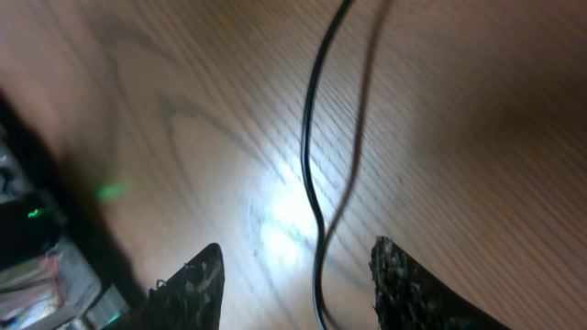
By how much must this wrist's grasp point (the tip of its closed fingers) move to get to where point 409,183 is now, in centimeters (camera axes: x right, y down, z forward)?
(6.7, -2.3, 7.3)

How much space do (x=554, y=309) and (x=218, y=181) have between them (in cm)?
21.2

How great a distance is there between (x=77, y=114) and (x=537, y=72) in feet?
1.150

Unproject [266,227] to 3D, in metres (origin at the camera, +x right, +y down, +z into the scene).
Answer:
(-0.018, 0.046, 0.215)

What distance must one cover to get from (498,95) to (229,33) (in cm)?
16.1

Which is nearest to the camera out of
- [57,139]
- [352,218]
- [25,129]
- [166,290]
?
[166,290]

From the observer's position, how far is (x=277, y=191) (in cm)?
20.6

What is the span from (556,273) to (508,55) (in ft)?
0.362

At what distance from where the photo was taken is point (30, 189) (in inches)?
11.52

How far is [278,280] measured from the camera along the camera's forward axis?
220 millimetres

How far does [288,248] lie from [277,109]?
3.84 inches

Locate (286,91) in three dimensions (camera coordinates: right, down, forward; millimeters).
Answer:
(-3, -46, 188)

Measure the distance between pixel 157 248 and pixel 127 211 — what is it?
0.047 m

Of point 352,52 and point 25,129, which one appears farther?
point 25,129

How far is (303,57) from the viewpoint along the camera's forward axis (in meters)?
0.180

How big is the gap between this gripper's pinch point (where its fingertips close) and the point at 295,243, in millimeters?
115

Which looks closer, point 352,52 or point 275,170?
point 352,52

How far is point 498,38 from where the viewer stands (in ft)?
0.455

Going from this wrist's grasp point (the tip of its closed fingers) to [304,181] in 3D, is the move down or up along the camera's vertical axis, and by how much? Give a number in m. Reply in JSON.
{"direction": "up", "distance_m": 0.023}

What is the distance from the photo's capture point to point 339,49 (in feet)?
0.557

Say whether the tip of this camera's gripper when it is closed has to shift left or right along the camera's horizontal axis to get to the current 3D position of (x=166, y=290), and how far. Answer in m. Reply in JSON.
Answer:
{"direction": "left", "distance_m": 0.027}

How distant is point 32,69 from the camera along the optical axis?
0.299 m

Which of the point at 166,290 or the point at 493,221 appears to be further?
the point at 493,221

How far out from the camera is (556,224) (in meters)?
0.143

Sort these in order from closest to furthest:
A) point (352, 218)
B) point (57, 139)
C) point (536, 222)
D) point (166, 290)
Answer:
point (166, 290) < point (536, 222) < point (352, 218) < point (57, 139)

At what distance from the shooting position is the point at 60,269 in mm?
293

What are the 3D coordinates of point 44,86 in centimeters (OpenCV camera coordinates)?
(-24.8, -7.8, 29.6)
